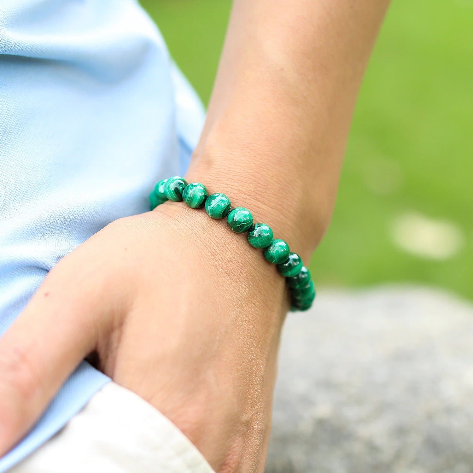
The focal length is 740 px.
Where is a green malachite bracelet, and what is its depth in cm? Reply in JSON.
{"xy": [243, 225], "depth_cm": 25.3}
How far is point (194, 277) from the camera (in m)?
0.237
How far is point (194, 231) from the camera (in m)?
0.250
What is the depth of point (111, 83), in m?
0.291
